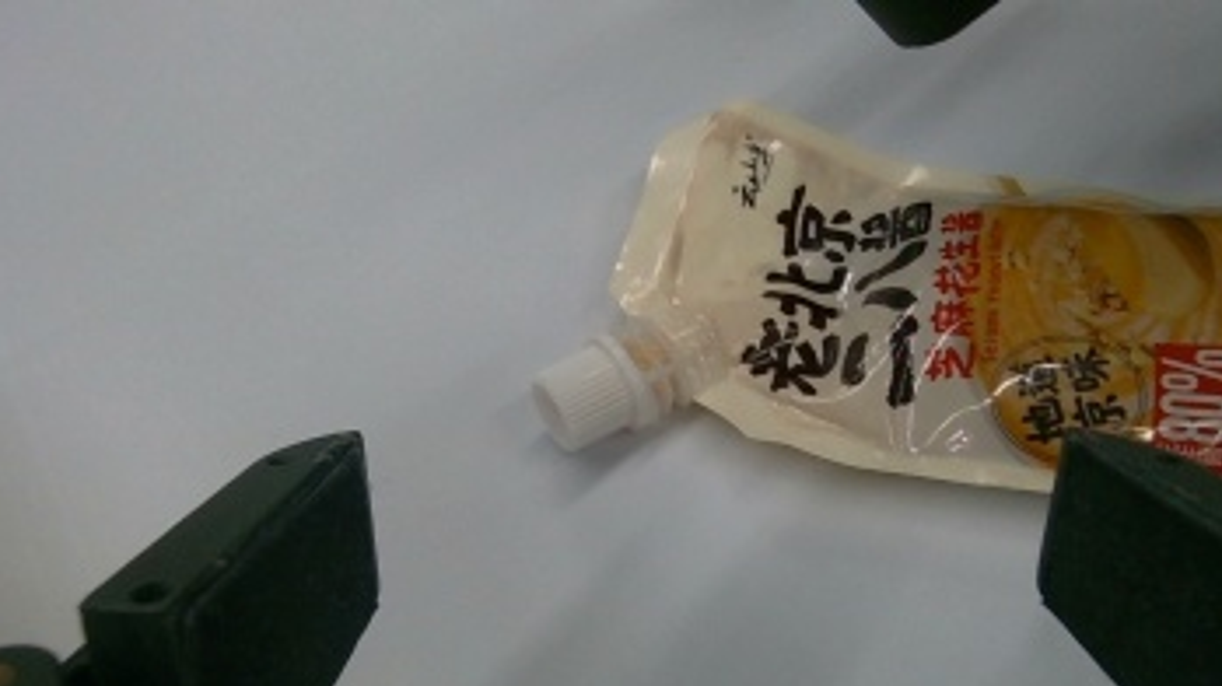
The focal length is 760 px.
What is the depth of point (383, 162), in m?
0.213
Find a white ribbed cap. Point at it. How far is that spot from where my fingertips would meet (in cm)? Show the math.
Where the fingertips would meet: at (688, 470), depth ≈ 11.4 cm
White ribbed cap: at (593, 400), depth ≈ 14.6 cm
Forward = object depth - fingertip depth = 14.6 - 11.4 = 3.2 cm
Right of the fingertips ≈ -1.5 cm
Down from the fingertips ≈ -1.1 cm
Distance = sqrt(forward^2 + right^2 + down^2) = sqrt(3.2^2 + (-1.5)^2 + (-1.1)^2) = 3.7 cm
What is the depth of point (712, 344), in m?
0.157
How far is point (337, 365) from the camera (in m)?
0.174
